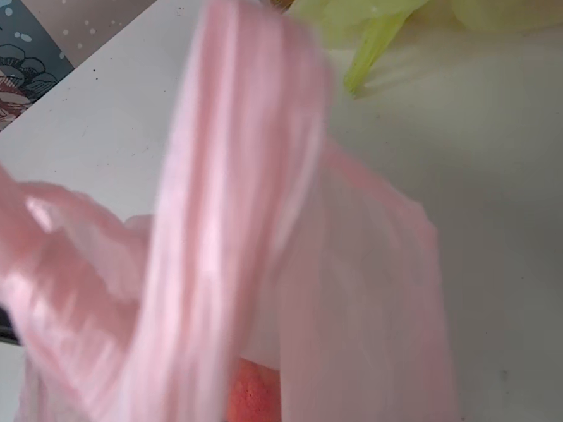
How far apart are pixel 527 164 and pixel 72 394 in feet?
1.310

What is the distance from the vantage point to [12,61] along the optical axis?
0.554 metres

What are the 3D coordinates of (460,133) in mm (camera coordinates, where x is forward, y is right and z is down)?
(416, 148, -63)

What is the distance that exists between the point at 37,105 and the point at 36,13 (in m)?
0.124

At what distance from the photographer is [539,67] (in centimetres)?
43.1

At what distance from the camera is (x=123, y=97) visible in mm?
514

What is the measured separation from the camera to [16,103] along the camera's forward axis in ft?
1.947

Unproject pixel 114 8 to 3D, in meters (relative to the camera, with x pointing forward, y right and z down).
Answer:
(0.612, -0.258, -0.293)

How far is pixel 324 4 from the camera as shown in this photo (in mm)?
393

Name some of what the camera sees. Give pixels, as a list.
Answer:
- peach [253, 396]

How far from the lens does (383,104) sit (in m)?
0.442

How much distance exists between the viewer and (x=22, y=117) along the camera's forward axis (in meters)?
0.534

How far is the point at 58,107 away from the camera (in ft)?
1.738
